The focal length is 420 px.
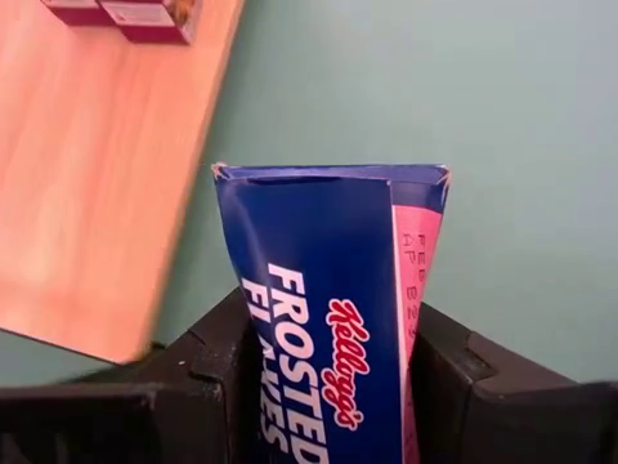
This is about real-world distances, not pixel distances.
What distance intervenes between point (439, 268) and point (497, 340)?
0.053 m

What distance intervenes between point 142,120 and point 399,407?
0.236 meters

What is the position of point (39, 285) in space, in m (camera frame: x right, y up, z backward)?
(-0.160, -0.032, -0.238)

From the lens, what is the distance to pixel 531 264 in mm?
255

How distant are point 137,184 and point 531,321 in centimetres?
24.6

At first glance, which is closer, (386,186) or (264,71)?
(386,186)

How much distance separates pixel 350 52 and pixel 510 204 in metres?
0.146

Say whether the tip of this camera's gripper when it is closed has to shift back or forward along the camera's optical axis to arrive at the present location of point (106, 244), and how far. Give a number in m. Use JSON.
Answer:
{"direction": "forward", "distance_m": 0.129}

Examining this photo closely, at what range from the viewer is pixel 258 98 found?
291 millimetres

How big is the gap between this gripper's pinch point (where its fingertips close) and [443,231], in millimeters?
174

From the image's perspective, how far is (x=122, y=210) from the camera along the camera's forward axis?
241 millimetres

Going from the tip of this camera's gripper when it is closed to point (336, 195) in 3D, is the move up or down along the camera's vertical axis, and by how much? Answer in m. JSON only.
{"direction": "up", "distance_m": 0.025}

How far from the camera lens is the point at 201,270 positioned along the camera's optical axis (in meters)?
0.277

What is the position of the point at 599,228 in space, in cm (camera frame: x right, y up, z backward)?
(17.2, 0.2, -25.5)

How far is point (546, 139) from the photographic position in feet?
0.875

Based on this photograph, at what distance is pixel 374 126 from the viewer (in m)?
0.279

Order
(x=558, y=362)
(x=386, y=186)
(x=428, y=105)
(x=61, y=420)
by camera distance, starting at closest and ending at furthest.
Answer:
1. (x=61, y=420)
2. (x=386, y=186)
3. (x=558, y=362)
4. (x=428, y=105)

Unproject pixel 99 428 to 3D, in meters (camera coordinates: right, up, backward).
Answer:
(-0.018, -0.017, -0.034)

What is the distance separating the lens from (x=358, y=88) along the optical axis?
0.285 metres

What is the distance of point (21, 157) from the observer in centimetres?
25.4

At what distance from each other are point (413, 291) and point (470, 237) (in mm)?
209

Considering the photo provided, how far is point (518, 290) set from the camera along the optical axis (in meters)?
0.253

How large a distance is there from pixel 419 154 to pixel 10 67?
27.5 cm

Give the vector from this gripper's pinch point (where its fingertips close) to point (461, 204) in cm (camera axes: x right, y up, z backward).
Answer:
(9.0, 3.6, -15.5)

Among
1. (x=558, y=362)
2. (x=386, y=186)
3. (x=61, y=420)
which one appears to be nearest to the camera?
(x=61, y=420)

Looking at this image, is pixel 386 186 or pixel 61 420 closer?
pixel 61 420

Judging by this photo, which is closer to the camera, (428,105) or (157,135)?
(157,135)
